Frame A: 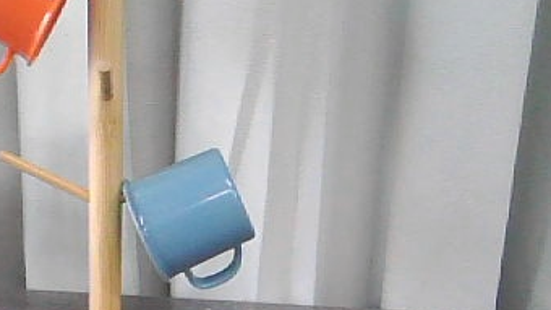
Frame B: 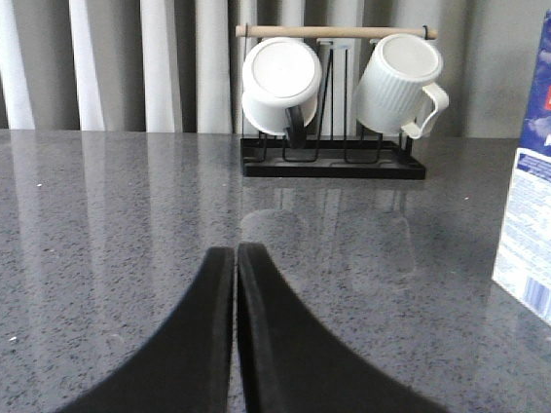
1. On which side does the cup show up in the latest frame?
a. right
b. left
a. right
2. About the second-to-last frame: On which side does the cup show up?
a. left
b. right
a. left
